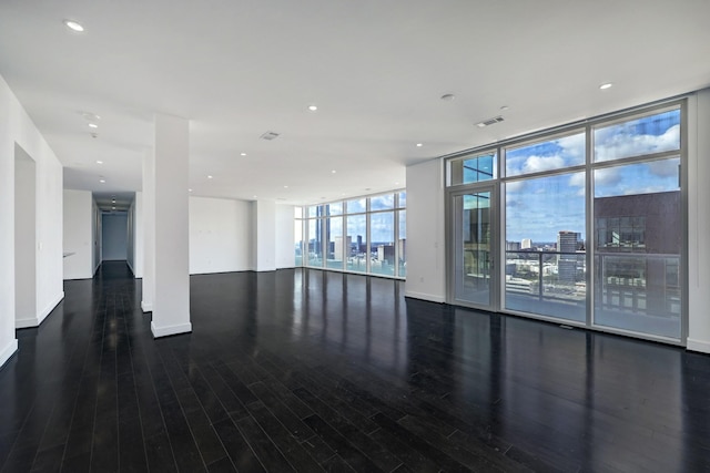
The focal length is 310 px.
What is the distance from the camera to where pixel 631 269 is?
4188 mm

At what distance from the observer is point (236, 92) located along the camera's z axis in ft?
11.4

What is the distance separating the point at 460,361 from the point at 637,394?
147 cm

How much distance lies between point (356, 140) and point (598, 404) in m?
4.46

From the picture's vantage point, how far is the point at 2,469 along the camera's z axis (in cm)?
180

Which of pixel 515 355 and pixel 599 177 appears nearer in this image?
pixel 515 355

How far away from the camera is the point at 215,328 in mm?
4574

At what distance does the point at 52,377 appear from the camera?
2986 mm

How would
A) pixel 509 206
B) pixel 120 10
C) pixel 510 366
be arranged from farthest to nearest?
pixel 509 206
pixel 510 366
pixel 120 10

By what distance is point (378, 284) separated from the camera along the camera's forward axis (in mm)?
9125

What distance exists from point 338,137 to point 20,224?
4.94 meters

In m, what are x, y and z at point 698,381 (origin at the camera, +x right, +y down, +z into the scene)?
(3.26, 1.38, 2.92)

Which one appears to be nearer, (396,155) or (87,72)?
(87,72)

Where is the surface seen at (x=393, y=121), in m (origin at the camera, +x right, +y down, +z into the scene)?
(0.54, -1.64, 4.36)

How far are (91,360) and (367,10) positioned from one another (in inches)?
174

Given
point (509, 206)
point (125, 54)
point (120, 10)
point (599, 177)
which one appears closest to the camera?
point (120, 10)

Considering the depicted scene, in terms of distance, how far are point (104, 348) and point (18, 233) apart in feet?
8.22

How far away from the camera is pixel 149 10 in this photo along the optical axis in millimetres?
2205

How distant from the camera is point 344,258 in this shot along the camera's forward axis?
12.2 m

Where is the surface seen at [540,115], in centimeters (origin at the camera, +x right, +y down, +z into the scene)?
(254, -166, 420)

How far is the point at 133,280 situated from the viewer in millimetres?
9438

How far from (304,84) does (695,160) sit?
4.63 metres
